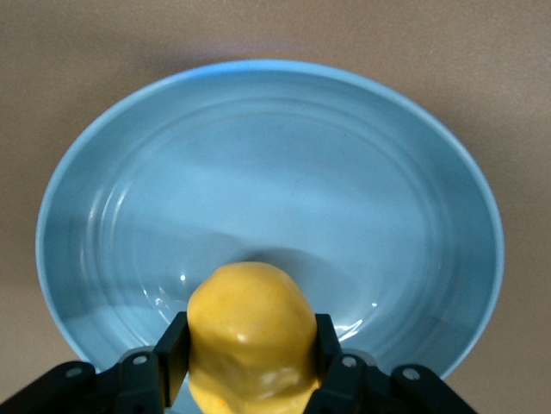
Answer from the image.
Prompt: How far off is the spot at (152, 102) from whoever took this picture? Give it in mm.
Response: Roughly 114 millimetres from the viewpoint.

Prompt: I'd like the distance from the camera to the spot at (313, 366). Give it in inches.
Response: About 5.3 inches.

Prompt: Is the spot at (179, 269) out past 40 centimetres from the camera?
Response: no

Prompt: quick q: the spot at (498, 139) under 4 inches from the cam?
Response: no

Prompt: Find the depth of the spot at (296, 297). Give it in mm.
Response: About 139 millimetres.

